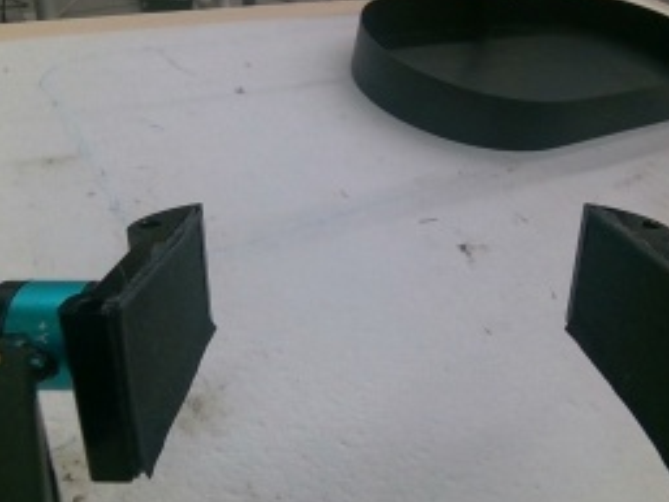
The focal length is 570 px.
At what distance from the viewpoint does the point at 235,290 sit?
0.20m

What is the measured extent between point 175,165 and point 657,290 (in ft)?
0.69

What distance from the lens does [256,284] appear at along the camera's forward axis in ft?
0.67

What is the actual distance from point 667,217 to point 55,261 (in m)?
0.27

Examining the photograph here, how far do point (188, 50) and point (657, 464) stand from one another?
0.31 metres

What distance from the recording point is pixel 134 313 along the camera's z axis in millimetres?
76

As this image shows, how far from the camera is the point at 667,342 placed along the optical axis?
3.10 inches

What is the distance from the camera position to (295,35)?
38.3cm

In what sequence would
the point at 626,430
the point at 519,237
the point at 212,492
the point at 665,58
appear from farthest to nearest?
1. the point at 665,58
2. the point at 519,237
3. the point at 626,430
4. the point at 212,492

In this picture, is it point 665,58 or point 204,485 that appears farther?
point 665,58

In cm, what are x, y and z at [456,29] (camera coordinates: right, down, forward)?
(9.1, -16.4, 41.2)

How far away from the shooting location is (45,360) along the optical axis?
0.256 feet

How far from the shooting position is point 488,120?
289 mm

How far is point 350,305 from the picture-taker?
203 millimetres

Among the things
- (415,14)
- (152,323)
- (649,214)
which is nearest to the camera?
(152,323)

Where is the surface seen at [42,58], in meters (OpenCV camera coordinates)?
(-0.159, -0.105, 0.306)

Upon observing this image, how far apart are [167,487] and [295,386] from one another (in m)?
0.05

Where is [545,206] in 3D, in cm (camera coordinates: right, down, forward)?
(10.1, -2.1, 26.8)

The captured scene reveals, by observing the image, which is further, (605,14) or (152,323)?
(605,14)

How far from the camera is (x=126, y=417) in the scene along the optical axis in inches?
3.00

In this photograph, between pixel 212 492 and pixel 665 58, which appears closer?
pixel 212 492

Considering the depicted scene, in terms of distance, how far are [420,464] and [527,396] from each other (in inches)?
1.83

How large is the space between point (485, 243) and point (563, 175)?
8.5cm
